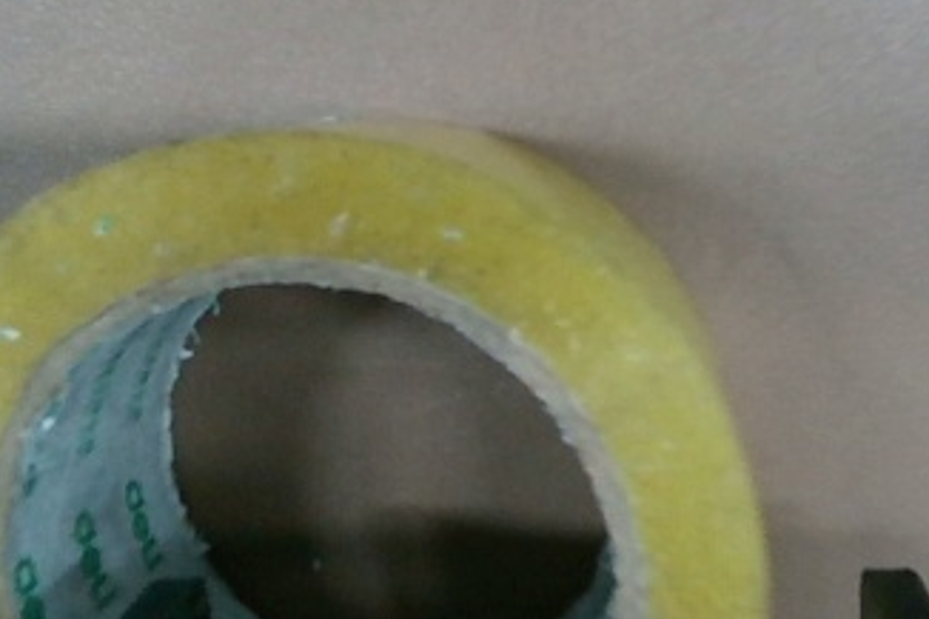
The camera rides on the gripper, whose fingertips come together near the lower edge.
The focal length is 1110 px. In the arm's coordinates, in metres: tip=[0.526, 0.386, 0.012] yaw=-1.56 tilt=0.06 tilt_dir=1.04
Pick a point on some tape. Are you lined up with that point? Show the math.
Tape: pixel (24, 509)
Where the gripper would land: (545, 564)
Gap right in the picture ≈ -0.061 m
Gap up in the picture ≈ 0.023 m
Picture right, in the arm's axes = (cos(yaw), sin(yaw)) = (cos(-1.56), sin(-1.56)) = (0.011, -1.000)
Picture up, in the arm's axes = (-sin(yaw), cos(yaw)) = (1.000, 0.011)
Move = gap right · picture right + gap up · picture up = -0.061 · (0.011, -1.000) + 0.023 · (1.000, 0.011) = (0.022, 0.061) m
Goal = tip + move = (0.526, 0.386) + (0.022, 0.061) = (0.548, 0.447) m
Distance to move = √(0.022² + 0.061²) = 0.065 m
Lined up (within 0.02 m)? 0.065 ≥ 0.02, so no
